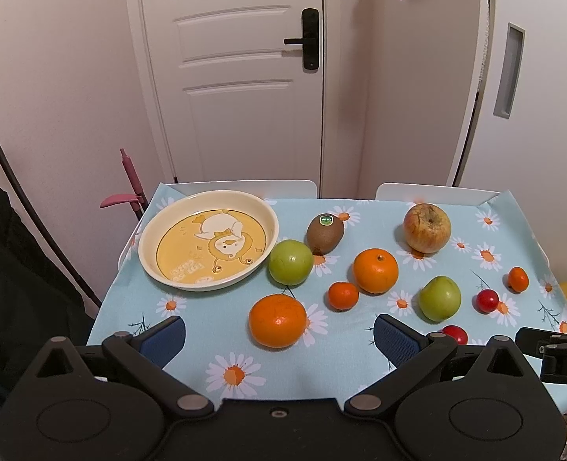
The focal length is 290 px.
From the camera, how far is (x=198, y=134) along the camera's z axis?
131.1 centimetres

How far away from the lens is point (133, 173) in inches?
22.73

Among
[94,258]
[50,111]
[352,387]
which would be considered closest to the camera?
[352,387]

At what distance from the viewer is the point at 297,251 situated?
1.126ft

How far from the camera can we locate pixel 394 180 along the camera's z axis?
0.90 meters

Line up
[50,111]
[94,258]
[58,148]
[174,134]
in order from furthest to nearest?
[174,134] → [94,258] → [58,148] → [50,111]

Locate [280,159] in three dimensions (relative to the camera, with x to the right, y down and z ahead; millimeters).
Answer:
(-16, -347, 1401)

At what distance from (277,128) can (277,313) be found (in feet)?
3.78

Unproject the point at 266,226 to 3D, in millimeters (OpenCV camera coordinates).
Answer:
(-24, -6, 427)

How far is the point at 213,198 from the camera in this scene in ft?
1.54

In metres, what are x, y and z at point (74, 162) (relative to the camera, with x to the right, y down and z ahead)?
(-0.667, -0.230, 0.749)

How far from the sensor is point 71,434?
0.121 feet

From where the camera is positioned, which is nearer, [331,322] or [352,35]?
[331,322]

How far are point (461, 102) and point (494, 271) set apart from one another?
0.32 meters

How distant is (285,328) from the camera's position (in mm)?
275

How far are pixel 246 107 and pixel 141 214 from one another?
788mm

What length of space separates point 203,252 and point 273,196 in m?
0.16

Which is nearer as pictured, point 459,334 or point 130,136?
point 459,334

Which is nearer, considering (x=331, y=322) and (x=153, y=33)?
(x=331, y=322)

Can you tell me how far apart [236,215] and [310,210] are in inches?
4.70

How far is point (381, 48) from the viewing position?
34.69 inches

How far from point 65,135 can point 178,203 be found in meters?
0.61

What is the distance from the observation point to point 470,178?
1.734ft
